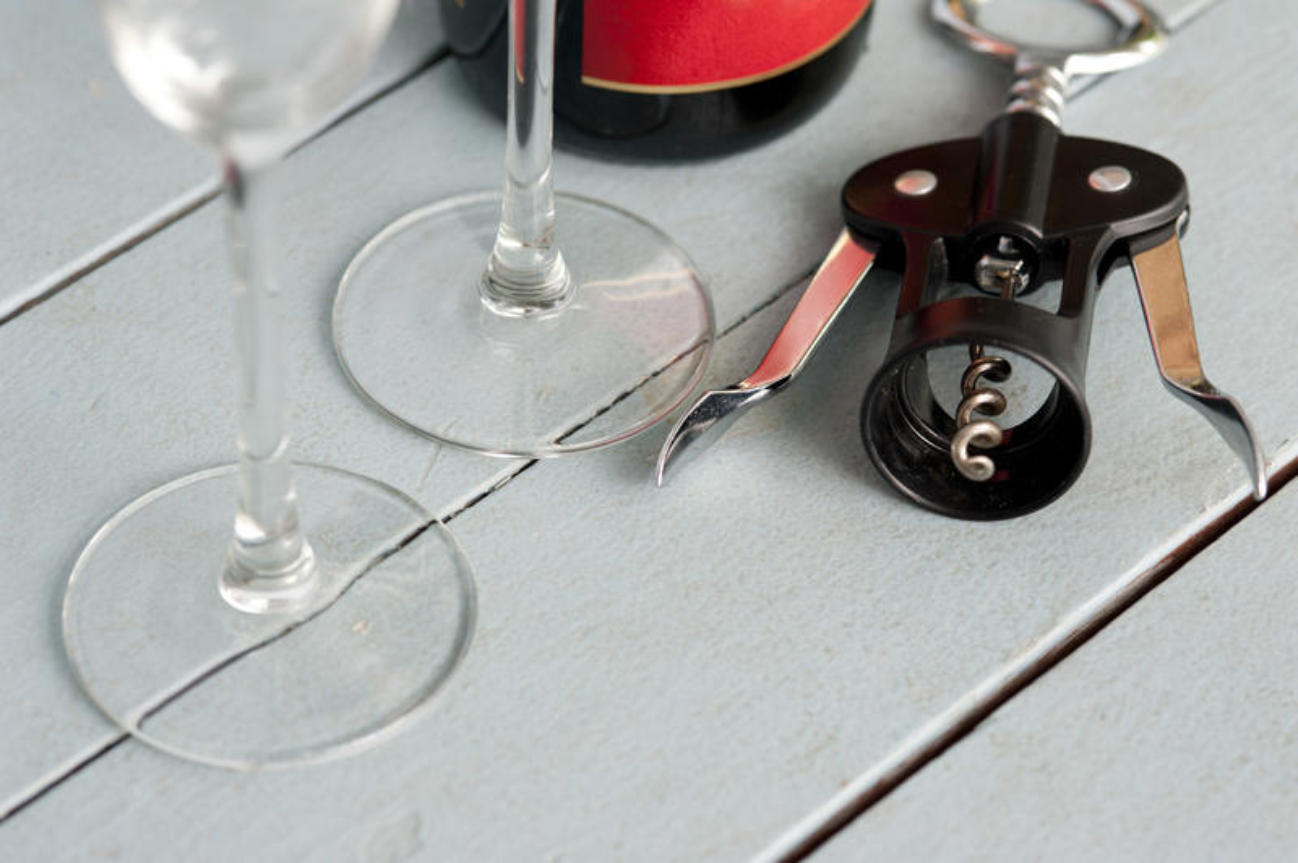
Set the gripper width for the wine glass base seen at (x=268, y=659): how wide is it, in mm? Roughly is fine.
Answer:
69 millimetres
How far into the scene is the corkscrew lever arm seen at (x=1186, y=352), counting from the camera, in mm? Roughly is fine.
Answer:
452 millimetres
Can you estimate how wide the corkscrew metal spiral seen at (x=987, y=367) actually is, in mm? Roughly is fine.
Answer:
8 millimetres
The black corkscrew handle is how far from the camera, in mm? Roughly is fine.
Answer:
469 millimetres
